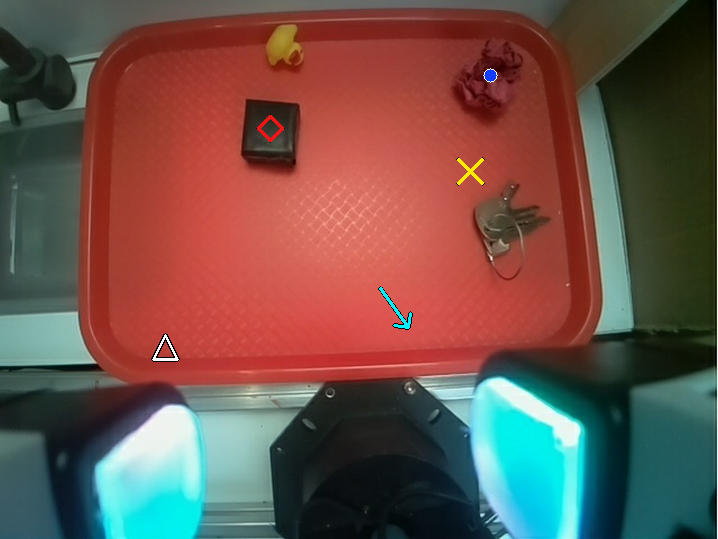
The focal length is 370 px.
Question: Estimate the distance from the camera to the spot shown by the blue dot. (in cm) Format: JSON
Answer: {"answer_cm": 27.5}

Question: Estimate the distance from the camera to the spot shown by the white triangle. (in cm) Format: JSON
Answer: {"answer_cm": 28.9}

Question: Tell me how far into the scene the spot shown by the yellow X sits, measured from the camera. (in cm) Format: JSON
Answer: {"answer_cm": 30.5}

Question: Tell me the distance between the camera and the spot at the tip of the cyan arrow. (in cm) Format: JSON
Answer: {"answer_cm": 29.4}

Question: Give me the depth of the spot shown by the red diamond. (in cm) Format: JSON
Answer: {"answer_cm": 28.4}

